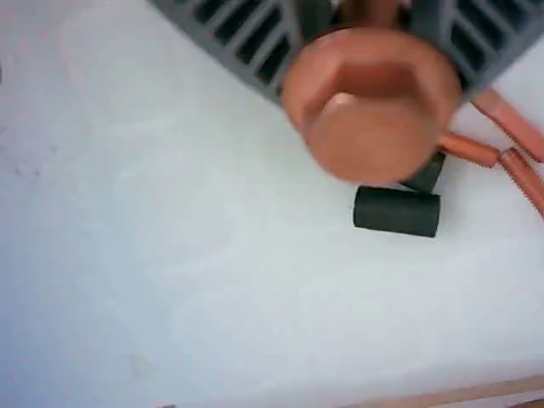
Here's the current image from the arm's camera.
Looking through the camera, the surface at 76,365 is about 25 cm away.
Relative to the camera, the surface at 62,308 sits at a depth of 25 cm.
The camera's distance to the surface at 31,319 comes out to 25 cm.
